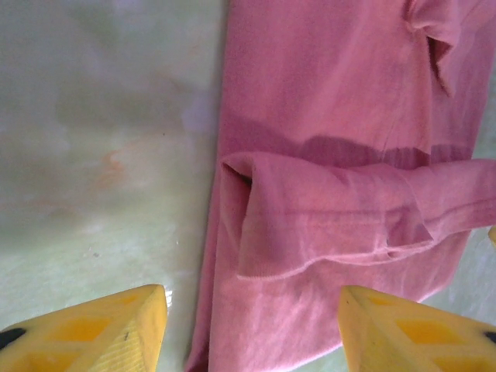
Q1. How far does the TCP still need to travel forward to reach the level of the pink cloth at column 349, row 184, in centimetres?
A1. About 5.9 cm, forward only.

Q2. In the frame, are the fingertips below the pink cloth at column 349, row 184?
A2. Yes.

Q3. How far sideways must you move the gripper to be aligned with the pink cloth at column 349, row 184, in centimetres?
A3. Estimate: 4.6 cm right.

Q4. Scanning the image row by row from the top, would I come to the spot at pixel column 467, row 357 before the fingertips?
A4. No.

